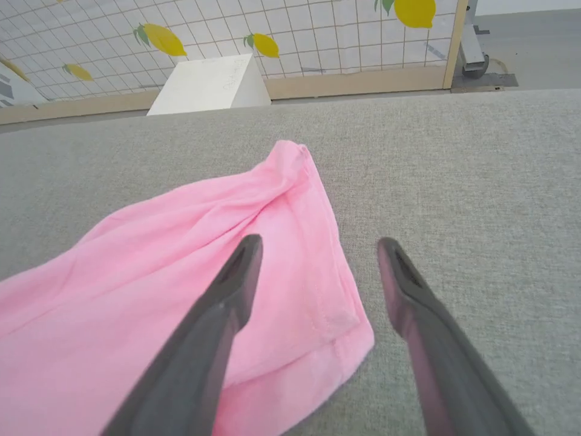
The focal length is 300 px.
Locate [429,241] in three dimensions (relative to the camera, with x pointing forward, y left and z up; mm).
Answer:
(162, -78, -13)

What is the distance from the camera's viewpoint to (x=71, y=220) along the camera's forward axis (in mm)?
250

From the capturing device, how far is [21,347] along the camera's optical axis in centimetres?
16.1

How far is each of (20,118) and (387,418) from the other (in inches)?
61.47

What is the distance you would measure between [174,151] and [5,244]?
160 millimetres

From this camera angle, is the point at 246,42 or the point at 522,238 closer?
the point at 522,238

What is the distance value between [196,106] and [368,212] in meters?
0.616

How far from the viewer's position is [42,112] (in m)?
1.114

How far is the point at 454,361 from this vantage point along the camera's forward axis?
0.203 feet

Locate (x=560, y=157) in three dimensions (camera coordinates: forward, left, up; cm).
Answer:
(17.1, -16.7, 3.7)

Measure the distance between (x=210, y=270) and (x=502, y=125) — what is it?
216 millimetres

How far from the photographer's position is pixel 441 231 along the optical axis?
0.164 metres

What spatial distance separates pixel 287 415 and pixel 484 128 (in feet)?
0.703

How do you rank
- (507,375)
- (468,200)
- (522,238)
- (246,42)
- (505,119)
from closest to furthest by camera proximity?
(507,375) < (522,238) < (468,200) < (505,119) < (246,42)

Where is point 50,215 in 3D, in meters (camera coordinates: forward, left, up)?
(0.261, 0.204, 0.002)

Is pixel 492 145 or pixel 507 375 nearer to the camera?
pixel 507 375

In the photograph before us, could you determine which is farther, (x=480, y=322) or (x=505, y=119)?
(x=505, y=119)

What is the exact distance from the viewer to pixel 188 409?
0.058 meters

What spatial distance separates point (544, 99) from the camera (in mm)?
207

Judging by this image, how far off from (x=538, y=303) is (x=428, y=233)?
0.060 metres

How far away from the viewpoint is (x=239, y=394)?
0.134 m

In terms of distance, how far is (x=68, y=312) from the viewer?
0.549 ft

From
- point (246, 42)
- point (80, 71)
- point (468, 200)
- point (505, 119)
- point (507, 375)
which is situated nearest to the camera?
point (507, 375)
